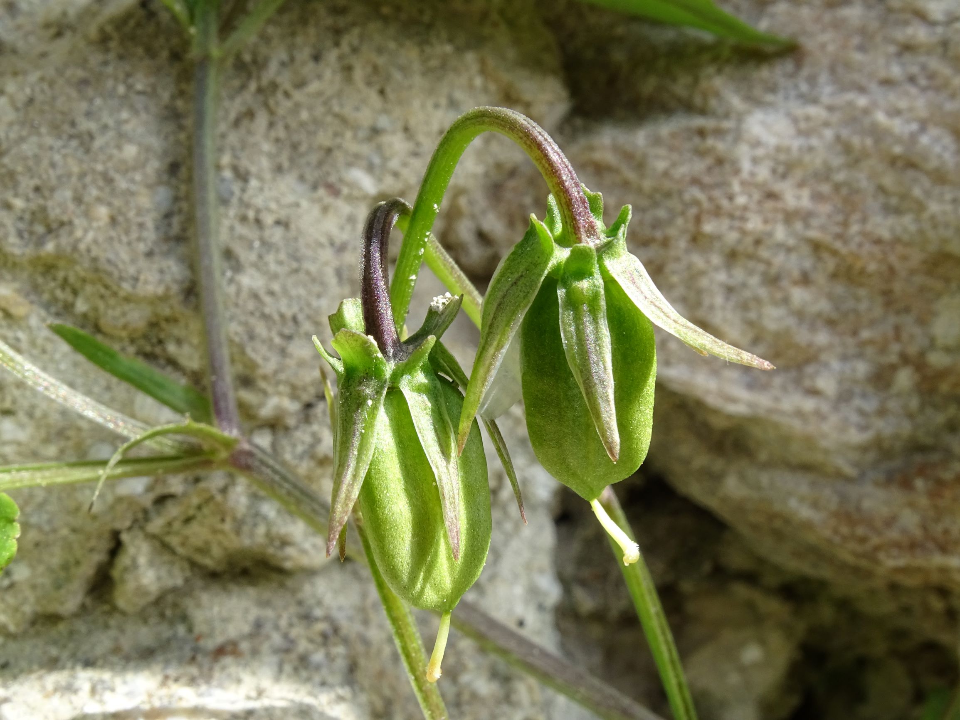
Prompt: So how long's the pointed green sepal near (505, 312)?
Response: 0.5 inches

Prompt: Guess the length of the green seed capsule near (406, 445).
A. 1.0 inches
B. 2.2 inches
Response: A

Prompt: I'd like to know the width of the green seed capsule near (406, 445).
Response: 0.4 inches

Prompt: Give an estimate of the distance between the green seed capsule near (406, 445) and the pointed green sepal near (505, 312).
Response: 0.4 inches

